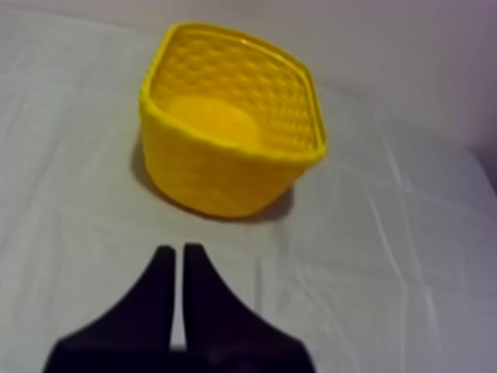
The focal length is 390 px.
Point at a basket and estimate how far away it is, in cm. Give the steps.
Location: (207, 156)
Opposite edges: (142, 89), (316, 162)
Size in the image = √((316 − 142)² + (162 − 89)²) = 189 px
True size ≈ 16.4 cm
Depth = focal length × true size ÷ size in the image = 390 × 16.4 ÷ 189 = 33.8 cm
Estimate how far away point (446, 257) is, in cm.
44.9
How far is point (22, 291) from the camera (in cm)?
28.9
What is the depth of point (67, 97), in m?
0.454
